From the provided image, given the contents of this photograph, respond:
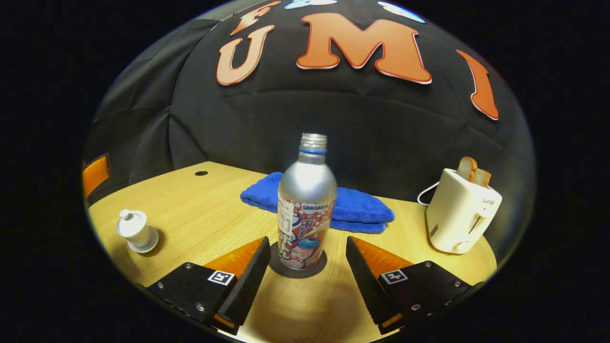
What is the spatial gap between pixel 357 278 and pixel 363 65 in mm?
449

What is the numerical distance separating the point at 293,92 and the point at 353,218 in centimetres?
39.0

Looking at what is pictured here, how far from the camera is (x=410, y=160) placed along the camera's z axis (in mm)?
341

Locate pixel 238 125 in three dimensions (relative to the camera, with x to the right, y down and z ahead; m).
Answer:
(-0.232, -0.195, 0.467)

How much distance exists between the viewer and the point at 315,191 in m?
0.130

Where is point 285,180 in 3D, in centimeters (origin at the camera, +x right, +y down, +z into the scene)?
(-1.9, 0.5, 13.8)

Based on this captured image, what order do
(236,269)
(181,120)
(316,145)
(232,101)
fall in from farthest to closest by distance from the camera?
1. (181,120)
2. (232,101)
3. (316,145)
4. (236,269)

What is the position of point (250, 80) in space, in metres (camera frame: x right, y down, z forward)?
(-0.183, -0.353, 0.386)

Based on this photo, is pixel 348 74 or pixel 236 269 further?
pixel 348 74

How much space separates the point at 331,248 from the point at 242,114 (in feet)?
1.636

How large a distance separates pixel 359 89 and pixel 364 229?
1.181 feet

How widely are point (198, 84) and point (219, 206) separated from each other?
63.4cm

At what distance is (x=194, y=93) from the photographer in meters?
0.464

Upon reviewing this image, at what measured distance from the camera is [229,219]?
10.62 inches

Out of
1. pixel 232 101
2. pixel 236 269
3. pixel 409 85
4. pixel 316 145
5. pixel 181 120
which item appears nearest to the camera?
pixel 236 269

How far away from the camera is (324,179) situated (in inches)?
5.28

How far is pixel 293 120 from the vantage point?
411 millimetres

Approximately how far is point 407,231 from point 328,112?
0.380m

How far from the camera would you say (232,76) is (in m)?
0.395

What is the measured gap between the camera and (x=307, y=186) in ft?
0.424

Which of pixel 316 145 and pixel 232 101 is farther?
pixel 232 101

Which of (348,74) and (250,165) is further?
(250,165)

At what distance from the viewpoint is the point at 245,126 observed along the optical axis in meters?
0.461
